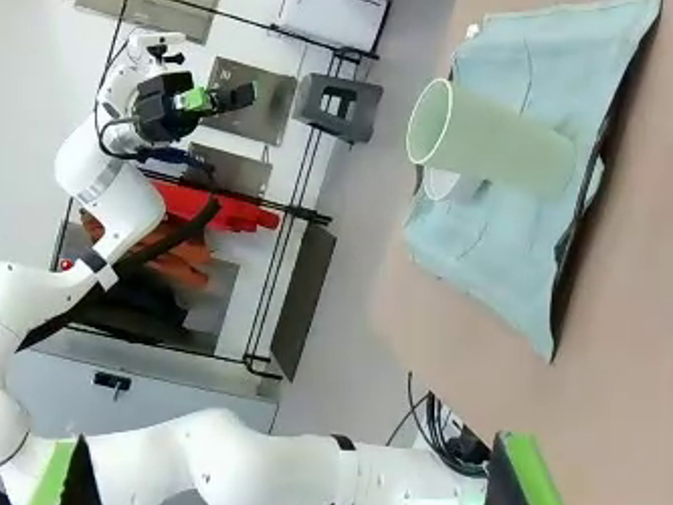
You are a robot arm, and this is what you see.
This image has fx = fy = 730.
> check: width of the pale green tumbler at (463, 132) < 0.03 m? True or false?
False
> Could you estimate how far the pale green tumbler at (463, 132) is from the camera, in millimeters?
~655 mm
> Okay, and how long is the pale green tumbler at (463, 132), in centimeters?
~17.5 cm
